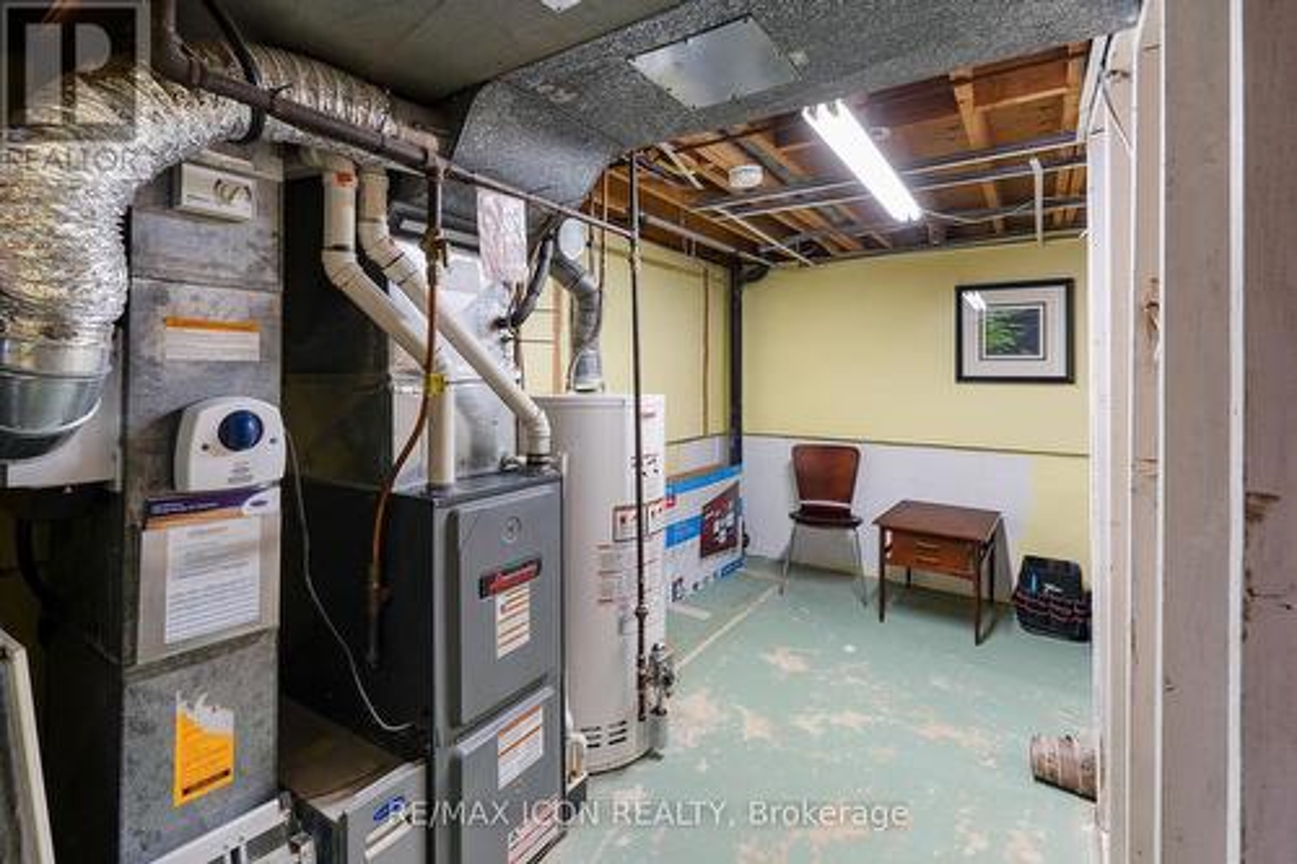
Q: How far from the camera would you say pixel (x=128, y=133) is? Use a full sentence.
A: From where the picture was taken, pixel (x=128, y=133) is about 1.83 m away.
Q: which is deeper pixel (x=1261, y=289) or pixel (x=629, y=699)
Use a full sentence.
A: Between pixel (x=1261, y=289) and pixel (x=629, y=699), the one lying at greater depth is pixel (x=629, y=699).
Q: depth of the ceiling light tube
Use a full sentence.
A: From the viewpoint of this photo, the ceiling light tube is 3.70 m away.
Q: How far is pixel (x=11, y=240) from me, looking through this camera? Use a full sentence.
A: Along the camera's viewing axis, pixel (x=11, y=240) is 1.68 m out.
Q: Let me check the distance from pixel (x=629, y=699) to the ceiling light tube at (x=862, y=159). Use a full sentence.
A: The ceiling light tube at (x=862, y=159) lies at a distance from pixel (x=629, y=699) of about 3.01 m.
